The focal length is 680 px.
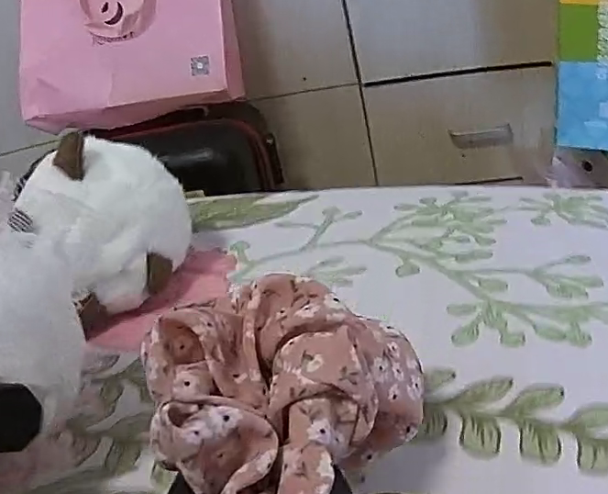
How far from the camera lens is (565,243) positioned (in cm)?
27.9

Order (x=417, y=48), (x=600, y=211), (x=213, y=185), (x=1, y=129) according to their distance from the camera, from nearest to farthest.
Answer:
(x=600, y=211), (x=213, y=185), (x=417, y=48), (x=1, y=129)

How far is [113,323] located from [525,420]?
17.1 cm

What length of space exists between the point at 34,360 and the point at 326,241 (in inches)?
6.51

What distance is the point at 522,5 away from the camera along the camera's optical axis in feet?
3.086

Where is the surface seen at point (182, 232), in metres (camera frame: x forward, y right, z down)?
(0.289, -0.051, -0.006)

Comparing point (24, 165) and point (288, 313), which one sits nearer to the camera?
point (288, 313)

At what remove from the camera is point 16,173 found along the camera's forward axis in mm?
1143

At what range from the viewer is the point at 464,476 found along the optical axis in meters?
0.180

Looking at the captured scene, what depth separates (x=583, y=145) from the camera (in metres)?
0.623

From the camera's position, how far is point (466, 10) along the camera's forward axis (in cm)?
95.4

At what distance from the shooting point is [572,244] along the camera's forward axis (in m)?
0.278

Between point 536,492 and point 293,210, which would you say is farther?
point 293,210

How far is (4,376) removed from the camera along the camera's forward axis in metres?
0.159

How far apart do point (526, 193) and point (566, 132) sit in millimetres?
341

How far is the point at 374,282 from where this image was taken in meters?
0.274

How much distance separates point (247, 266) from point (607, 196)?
0.183 metres

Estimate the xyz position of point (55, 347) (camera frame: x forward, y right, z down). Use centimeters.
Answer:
(17.6, -6.7, 2.7)

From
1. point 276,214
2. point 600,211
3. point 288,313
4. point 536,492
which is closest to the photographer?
point 288,313

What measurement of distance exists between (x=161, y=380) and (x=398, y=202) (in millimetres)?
213

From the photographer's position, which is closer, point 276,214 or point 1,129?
point 276,214

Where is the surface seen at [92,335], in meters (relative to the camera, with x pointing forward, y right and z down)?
(0.273, -0.088, 0.036)

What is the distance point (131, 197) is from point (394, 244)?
0.114m
